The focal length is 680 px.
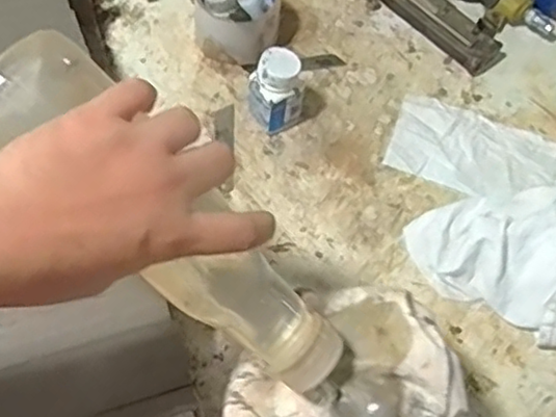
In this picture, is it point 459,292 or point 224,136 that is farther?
point 224,136

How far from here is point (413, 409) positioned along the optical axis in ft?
1.249

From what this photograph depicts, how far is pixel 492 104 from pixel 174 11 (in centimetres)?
34.1

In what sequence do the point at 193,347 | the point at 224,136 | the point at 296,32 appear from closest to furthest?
the point at 193,347
the point at 224,136
the point at 296,32

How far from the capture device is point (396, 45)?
28.02 inches

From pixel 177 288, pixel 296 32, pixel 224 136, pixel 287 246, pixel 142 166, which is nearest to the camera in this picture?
pixel 142 166

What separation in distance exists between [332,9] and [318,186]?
230mm

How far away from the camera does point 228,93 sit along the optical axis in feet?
2.166

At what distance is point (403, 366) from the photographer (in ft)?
1.250

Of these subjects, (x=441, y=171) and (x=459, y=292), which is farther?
(x=441, y=171)

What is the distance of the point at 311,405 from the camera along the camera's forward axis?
15.53 inches

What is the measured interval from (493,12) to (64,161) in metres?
0.586

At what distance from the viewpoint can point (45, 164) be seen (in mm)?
267

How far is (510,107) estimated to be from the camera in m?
0.680

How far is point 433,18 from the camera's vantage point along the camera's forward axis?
696mm

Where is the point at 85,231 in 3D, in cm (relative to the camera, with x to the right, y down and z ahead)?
(-7.7, 0.9, 26.8)

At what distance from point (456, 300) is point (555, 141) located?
20.6 centimetres

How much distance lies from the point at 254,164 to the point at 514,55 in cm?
31.2

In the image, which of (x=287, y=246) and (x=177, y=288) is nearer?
(x=177, y=288)

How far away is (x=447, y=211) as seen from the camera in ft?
1.900

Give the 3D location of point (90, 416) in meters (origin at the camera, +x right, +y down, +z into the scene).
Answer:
(-0.114, 0.127, 0.409)

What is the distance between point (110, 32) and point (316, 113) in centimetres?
22.9

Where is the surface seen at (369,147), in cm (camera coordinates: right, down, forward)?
(8.5, -5.7, 63.3)
